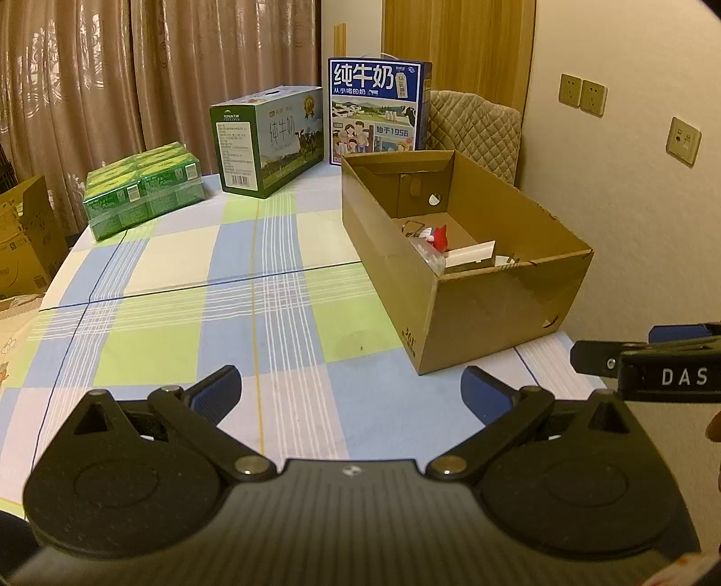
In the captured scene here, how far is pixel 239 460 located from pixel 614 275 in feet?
3.170

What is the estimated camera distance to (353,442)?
286 millimetres

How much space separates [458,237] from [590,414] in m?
0.523

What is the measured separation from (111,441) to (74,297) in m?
0.555

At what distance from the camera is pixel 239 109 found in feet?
1.826

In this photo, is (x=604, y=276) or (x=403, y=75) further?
(x=604, y=276)

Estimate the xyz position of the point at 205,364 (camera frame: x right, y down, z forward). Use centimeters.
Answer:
(-16.7, 8.8, 35.1)

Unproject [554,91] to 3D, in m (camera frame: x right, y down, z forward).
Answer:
(0.595, -0.579, 0.739)

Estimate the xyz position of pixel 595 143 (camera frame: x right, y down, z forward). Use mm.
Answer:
(646, -384, 665)

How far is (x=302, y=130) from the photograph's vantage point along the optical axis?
2.350 feet

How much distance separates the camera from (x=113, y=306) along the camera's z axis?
0.418m

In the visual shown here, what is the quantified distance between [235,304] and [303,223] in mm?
221

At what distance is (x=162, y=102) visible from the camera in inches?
47.15

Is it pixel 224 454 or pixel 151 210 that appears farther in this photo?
pixel 151 210

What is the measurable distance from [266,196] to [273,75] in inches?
40.32

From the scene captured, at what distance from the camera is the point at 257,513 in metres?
0.046

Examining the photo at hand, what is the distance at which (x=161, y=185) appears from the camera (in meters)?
0.583

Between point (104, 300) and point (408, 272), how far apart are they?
45.9 cm

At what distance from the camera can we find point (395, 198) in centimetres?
57.7

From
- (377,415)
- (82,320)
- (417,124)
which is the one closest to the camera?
(377,415)

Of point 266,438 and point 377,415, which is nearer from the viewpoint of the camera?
point 266,438

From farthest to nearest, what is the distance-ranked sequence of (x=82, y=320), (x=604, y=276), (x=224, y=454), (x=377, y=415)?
1. (x=604, y=276)
2. (x=82, y=320)
3. (x=377, y=415)
4. (x=224, y=454)

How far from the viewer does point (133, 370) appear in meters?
0.334
